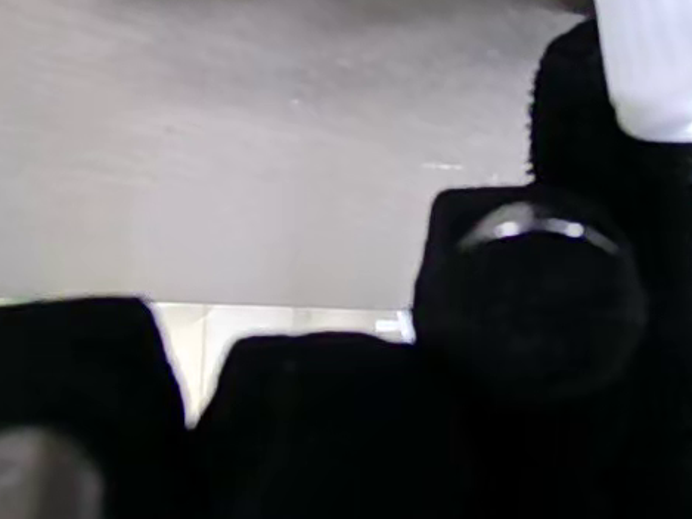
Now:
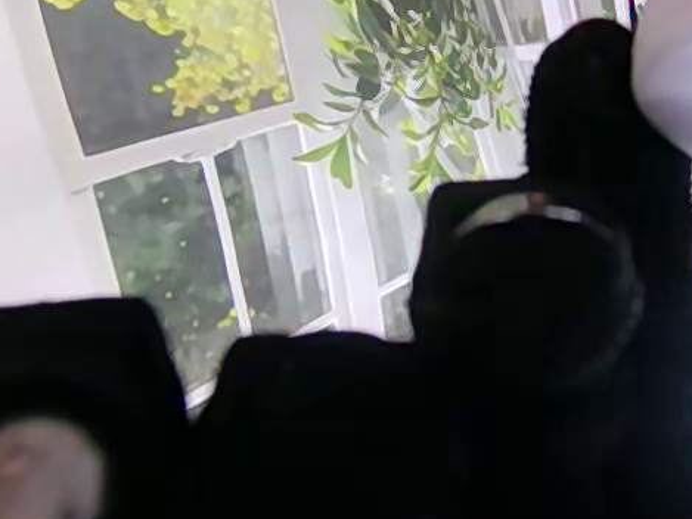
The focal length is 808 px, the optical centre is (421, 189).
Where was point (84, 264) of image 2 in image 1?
out of view
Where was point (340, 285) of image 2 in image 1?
out of view
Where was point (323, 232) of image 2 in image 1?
out of view
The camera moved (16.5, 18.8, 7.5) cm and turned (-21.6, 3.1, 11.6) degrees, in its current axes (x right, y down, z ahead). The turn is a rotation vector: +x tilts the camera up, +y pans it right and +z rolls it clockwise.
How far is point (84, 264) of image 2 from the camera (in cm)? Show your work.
Match in image 1: out of view, so can't triangulate
Estimated depth ~ 50.7 cm
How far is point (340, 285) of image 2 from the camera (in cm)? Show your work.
Match in image 1: out of view, so can't triangulate
Estimated depth ~ 71.7 cm
